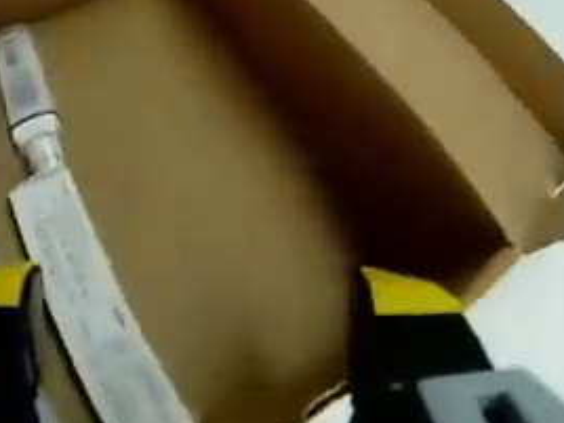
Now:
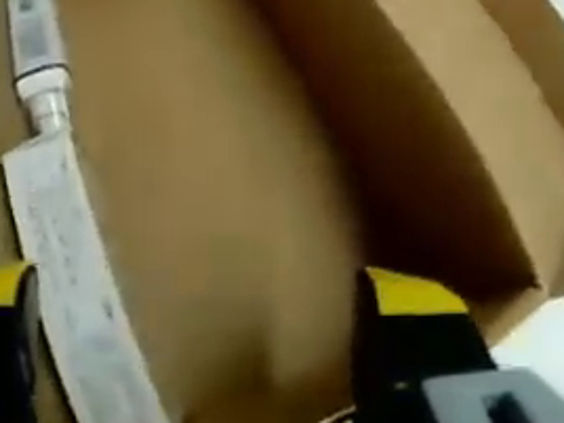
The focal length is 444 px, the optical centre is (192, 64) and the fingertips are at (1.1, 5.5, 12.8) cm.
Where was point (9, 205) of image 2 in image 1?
[19, 233]
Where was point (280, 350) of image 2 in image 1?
[285, 342]
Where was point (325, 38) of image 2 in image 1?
[290, 59]
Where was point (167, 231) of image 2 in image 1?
[166, 249]
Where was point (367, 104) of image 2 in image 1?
[335, 113]
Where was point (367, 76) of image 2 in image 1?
[332, 88]
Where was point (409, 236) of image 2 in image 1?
[390, 226]
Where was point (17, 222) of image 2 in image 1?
[28, 247]
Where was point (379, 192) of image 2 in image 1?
[359, 191]
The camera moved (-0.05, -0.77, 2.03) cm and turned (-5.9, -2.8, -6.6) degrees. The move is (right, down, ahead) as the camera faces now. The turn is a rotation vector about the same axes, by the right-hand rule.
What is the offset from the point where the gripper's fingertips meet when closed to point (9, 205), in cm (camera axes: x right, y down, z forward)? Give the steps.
In image 1: (19, 233)
Lens distortion: too large to triangulate
Estimated depth ≈ 14.4 cm
Right of the camera ≈ -6.6 cm
Down from the camera ≈ 5.0 cm
Offset = (right, down, depth) - fingertips = (-6.6, 5.0, 14.4) - (1.1, 5.5, 12.8) = (-7.7, -0.5, 1.6) cm
Between the fingers? no
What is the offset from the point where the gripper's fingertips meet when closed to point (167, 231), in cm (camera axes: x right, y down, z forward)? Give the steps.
In image 1: (166, 249)
Lens distortion: too large to triangulate
Estimated depth ≈ 19.2 cm
Right of the camera ≈ -1.1 cm
Down from the camera ≈ 7.6 cm
Offset = (right, down, depth) - fingertips = (-1.1, 7.6, 19.2) - (1.1, 5.5, 12.8) = (-2.2, 2.1, 6.4) cm
Between the fingers? no
